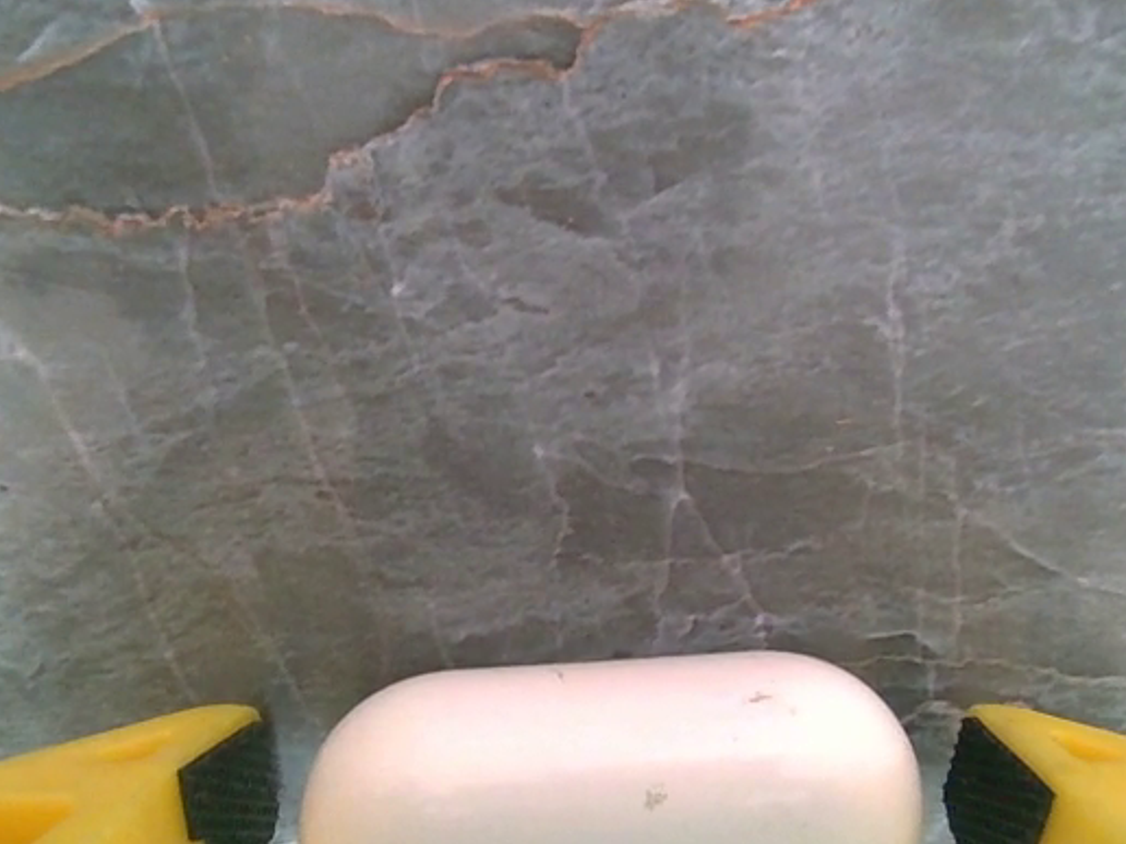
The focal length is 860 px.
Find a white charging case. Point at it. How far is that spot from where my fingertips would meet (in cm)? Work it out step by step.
Where the fingertips would meet: at (610, 743), depth ≈ 9.3 cm
White charging case: at (708, 801), depth ≈ 7.4 cm
Ahead = object depth - fingertip depth = 7.4 - 9.3 = -1.9 cm
Right of the fingertips ≈ 0.8 cm
Down from the fingertips ≈ -0.2 cm
Total distance = sqrt(ahead^2 + right^2 + down^2) = sqrt((-1.9)^2 + 0.8^2 + (-0.2)^2) = 2.1 cm
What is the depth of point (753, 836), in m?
0.074
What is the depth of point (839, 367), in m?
0.083
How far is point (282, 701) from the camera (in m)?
0.092
